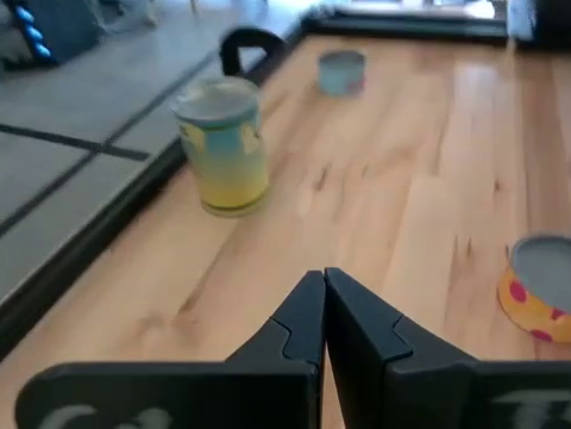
Looking at the picture, what's the actual width of the shorter can seen at column 342, row 63? Use inches. Round it. Say it as you would aloud.
Two inches.
Report the depth value at the shorter can seen at column 342, row 63. Use inches. Round it. Say it as you would aloud.
Nineteen inches.
